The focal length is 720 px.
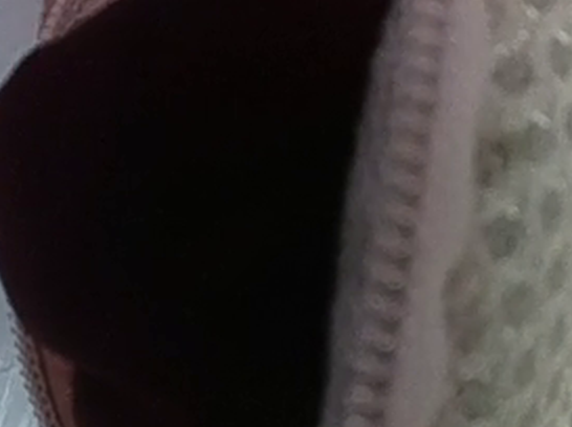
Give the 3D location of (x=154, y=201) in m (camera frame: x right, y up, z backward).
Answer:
(-0.011, 0.001, -0.057)

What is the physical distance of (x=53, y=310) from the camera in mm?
63

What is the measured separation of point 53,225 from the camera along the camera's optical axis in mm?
61

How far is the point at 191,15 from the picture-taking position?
0.055 metres

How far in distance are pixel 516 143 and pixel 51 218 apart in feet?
0.129

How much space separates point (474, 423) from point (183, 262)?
1.00 inches

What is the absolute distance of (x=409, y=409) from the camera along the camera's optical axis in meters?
0.049

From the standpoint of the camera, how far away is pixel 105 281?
0.193 ft

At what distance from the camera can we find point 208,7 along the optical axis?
0.180 feet

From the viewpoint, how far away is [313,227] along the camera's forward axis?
5.2 cm

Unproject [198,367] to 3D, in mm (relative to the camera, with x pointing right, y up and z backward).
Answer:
(-7, -12, -56)

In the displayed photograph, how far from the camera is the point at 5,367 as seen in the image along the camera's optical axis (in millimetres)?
115

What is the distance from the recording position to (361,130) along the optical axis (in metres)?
0.050

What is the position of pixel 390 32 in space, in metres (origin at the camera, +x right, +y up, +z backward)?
(0.007, 0.013, -0.049)
